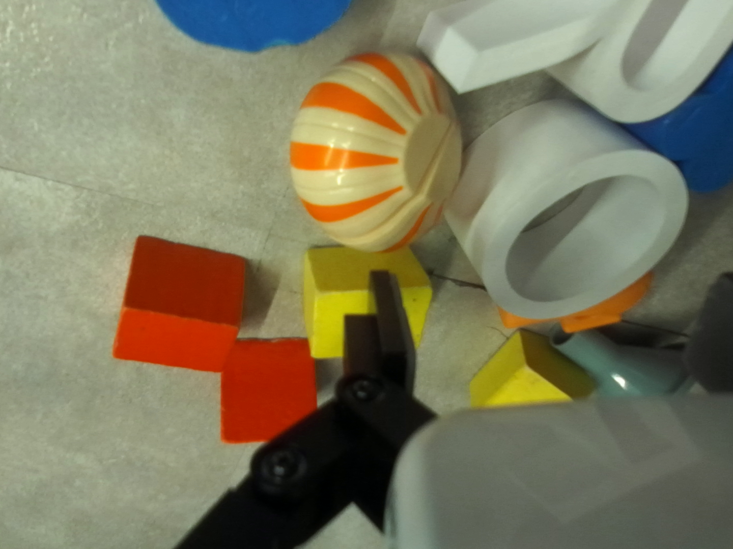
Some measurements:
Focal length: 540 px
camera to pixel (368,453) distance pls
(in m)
About 0.103 meters from the camera.
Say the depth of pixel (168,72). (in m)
0.158 meters.
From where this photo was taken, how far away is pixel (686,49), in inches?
Maybe 5.8 inches.
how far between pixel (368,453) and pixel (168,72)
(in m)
Roughly 0.123 meters in a straight line.
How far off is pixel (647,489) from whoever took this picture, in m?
Depth: 0.071 meters.
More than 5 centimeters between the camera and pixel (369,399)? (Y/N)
Y
